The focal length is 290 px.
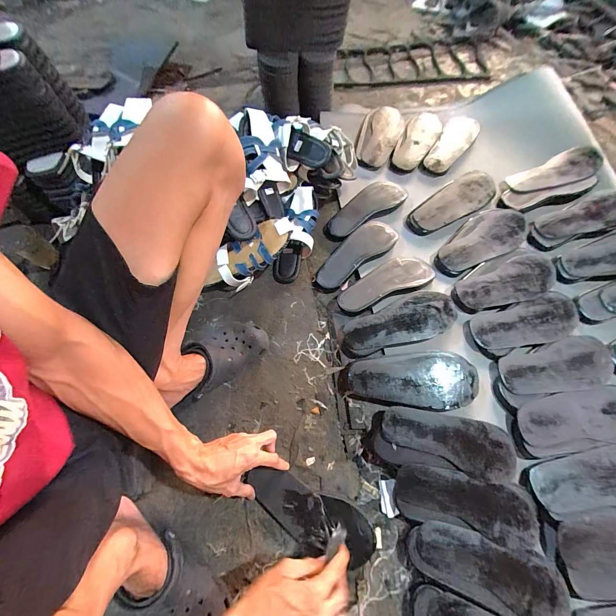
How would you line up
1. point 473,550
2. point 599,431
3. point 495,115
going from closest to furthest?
point 473,550, point 599,431, point 495,115

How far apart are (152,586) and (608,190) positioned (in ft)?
3.930

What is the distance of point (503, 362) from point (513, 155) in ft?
1.928

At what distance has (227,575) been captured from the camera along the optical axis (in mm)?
470

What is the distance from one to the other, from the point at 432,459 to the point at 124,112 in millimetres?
842

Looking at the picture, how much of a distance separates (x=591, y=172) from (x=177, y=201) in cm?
96.8

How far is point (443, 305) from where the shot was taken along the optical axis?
0.584 meters

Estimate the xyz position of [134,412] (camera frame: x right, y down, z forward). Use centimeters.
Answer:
(-22.1, 13.3, 36.6)

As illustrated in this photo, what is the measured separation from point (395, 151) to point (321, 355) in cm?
60.6

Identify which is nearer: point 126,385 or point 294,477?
point 126,385

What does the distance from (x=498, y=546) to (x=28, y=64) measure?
3.824 ft

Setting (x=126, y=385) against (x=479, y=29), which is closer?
(x=126, y=385)

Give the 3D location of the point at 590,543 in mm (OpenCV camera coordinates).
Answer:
(449, 374, 458)

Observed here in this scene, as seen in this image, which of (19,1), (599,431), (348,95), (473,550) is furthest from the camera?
(19,1)

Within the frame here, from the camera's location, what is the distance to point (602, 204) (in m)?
0.693

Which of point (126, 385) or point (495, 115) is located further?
point (495, 115)

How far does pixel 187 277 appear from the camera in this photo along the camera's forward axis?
0.403m

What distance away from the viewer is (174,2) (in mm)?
1322

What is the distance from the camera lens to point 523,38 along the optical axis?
997 millimetres

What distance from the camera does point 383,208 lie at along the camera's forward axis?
0.723 meters

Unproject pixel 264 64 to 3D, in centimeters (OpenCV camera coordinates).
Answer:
(-12.0, -66.7, 78.7)

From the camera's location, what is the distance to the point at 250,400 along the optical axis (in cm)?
57.5

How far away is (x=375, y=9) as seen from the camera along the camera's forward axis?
1067mm
